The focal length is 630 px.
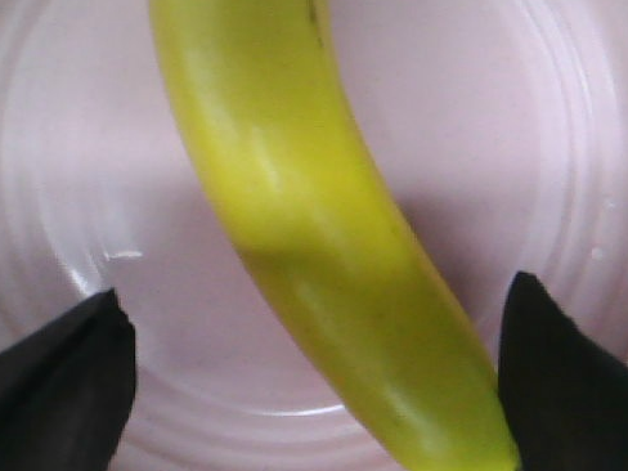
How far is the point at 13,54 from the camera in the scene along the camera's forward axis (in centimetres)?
15.9

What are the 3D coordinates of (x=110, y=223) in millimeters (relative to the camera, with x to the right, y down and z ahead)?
(-54, -3, 169)

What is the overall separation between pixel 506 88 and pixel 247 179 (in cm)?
8.6

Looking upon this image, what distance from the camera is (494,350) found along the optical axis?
181 millimetres

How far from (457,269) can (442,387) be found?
0.047 m

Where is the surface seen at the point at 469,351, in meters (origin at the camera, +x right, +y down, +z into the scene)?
(0.035, 0.027, 0.145)

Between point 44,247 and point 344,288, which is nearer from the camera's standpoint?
point 344,288

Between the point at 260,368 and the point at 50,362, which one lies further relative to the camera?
the point at 260,368

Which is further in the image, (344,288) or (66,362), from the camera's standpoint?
(344,288)

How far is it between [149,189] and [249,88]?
0.168ft

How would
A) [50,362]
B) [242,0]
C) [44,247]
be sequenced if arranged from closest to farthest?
[50,362], [242,0], [44,247]

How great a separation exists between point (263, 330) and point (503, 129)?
88 mm

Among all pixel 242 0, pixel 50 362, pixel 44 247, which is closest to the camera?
pixel 50 362

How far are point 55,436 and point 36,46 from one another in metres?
0.109

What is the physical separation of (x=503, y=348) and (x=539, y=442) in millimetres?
22

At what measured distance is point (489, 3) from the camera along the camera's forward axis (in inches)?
6.81

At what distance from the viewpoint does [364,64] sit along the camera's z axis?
0.174 meters

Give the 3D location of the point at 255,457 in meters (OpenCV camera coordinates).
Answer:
(-0.015, 0.058, 0.171)

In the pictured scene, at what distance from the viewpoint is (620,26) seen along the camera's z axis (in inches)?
6.37

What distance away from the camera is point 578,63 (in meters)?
0.171

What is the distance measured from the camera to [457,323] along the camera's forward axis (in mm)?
146

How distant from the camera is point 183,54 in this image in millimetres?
133

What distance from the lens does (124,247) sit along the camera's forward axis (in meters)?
0.170
